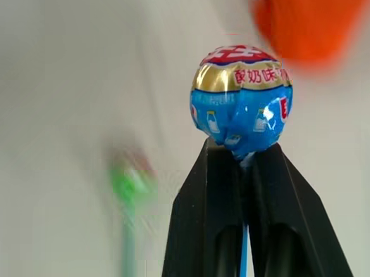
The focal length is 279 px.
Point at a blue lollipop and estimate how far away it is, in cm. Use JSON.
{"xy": [242, 100], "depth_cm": 6.7}
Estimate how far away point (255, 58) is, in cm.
7.5
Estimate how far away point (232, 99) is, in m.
0.07
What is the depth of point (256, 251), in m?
0.07
